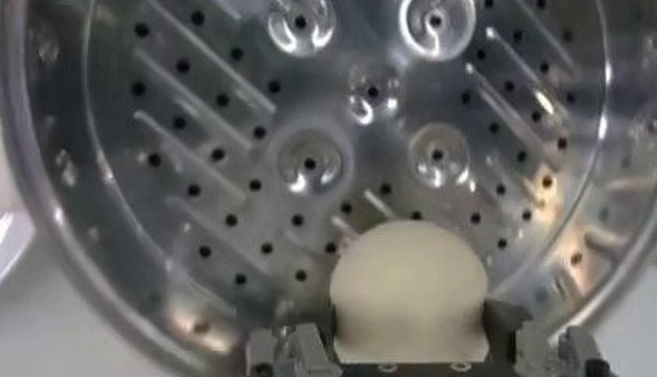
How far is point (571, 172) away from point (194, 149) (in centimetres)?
21.2

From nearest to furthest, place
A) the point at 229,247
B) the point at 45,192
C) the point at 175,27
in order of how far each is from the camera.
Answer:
the point at 45,192
the point at 175,27
the point at 229,247

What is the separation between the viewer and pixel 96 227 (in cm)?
23.4

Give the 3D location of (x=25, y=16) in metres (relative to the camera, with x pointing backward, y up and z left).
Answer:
(-0.193, 0.060, 0.106)

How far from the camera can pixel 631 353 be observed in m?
0.483

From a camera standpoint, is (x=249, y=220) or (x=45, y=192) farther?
(x=249, y=220)

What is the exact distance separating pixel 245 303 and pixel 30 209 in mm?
124

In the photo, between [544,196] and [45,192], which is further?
[544,196]

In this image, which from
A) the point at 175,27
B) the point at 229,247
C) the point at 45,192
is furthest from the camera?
the point at 229,247

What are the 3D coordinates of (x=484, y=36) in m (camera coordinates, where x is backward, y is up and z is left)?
(-0.273, 0.084, -0.086)

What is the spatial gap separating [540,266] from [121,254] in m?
0.217

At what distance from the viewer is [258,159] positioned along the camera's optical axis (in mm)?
277

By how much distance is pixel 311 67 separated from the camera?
269mm

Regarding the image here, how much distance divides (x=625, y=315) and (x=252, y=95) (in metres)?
0.430

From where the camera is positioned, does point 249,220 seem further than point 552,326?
Yes

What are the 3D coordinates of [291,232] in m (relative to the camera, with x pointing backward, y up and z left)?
(-0.286, -0.024, 0.020)

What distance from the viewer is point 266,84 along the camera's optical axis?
0.270 metres

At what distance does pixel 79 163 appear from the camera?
24.2 centimetres

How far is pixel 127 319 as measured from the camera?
0.209 meters

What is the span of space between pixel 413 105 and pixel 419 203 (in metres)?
0.055

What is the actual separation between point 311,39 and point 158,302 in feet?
0.488

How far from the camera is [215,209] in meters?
0.280

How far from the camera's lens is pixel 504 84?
0.913 feet
